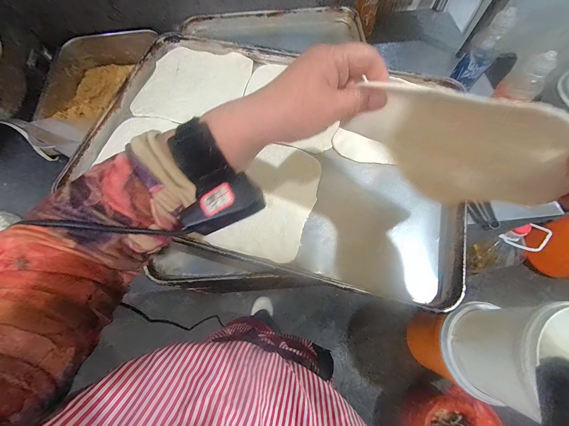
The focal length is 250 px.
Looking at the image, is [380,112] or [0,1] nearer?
[380,112]

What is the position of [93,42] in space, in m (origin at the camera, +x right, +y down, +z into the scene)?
(-0.488, -0.437, 0.631)

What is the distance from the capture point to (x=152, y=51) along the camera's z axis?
49.5 cm

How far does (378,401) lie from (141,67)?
142.7 centimetres

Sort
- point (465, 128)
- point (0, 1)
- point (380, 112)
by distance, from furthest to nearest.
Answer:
point (0, 1), point (380, 112), point (465, 128)

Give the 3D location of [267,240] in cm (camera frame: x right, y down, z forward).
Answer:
(-2.5, 3.9, 36.0)

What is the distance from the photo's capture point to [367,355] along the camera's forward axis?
3.781 feet

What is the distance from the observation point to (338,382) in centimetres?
112.7

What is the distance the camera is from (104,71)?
66.2cm

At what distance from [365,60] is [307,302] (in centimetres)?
119.0

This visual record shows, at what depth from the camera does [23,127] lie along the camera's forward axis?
0.510 metres

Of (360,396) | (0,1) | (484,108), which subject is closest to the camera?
(484,108)

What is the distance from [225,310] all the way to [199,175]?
116.6 centimetres

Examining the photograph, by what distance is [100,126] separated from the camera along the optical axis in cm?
43.2

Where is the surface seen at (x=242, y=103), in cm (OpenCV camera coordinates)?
(-3.5, -9.0, 20.2)

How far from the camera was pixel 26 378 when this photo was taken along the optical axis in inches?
6.07

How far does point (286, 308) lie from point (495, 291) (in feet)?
3.093

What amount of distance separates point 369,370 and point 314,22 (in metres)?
1.333

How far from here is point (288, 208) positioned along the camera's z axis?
0.377 m

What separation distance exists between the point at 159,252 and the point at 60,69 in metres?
0.568

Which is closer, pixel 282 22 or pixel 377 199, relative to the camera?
pixel 377 199

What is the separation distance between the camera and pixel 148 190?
0.200 meters
